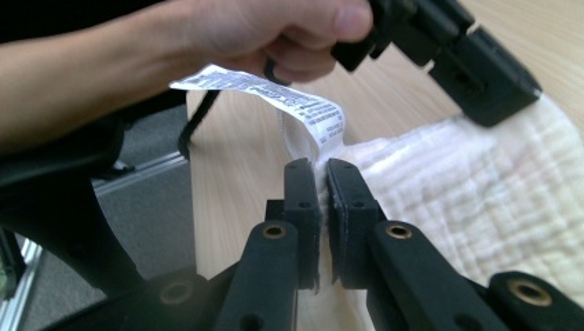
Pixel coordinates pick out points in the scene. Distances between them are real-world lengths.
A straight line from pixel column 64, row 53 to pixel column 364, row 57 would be 191 mm long.
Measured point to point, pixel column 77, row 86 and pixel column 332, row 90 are 233 mm apart.
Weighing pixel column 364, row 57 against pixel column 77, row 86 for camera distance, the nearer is pixel column 364, row 57.
